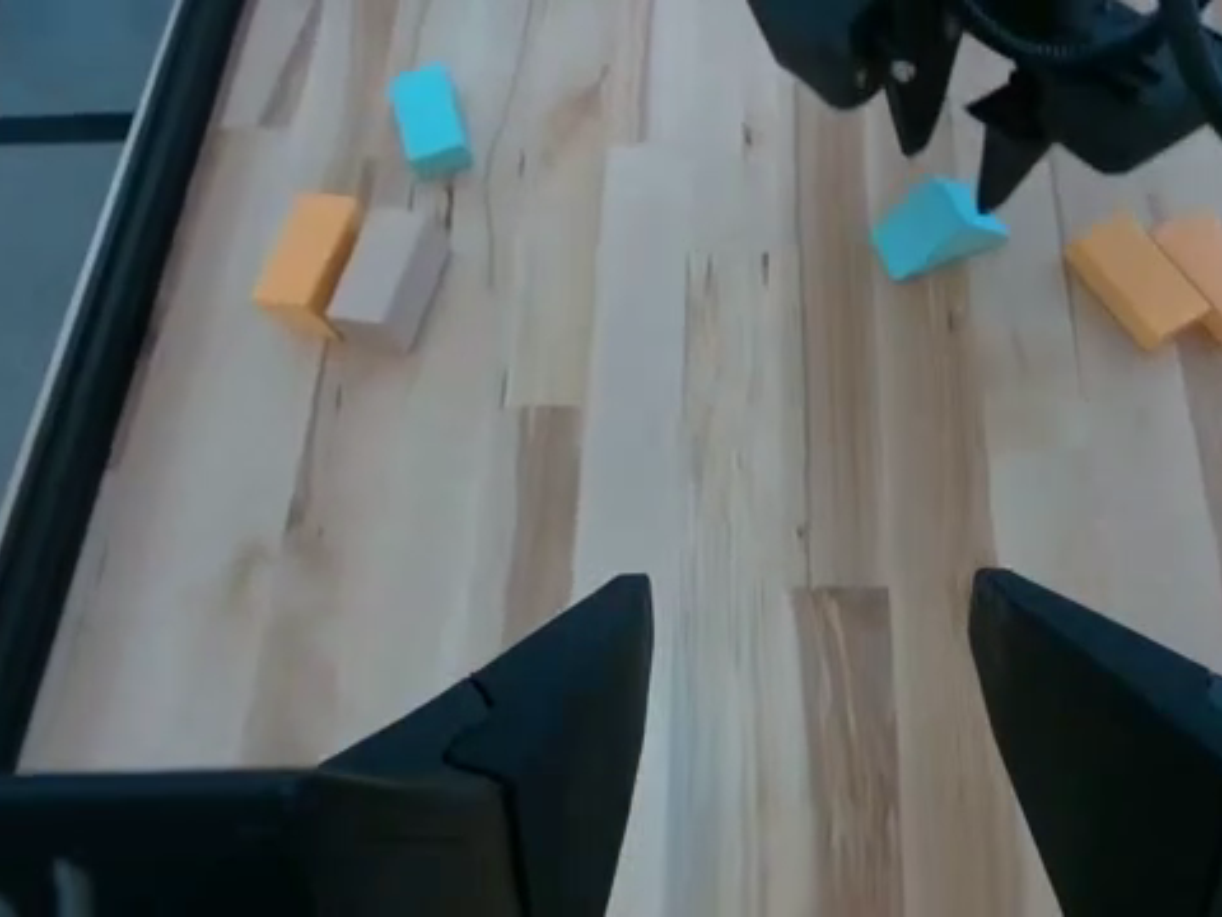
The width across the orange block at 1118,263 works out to 0.033 m.
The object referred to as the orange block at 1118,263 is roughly 0.059 m long.
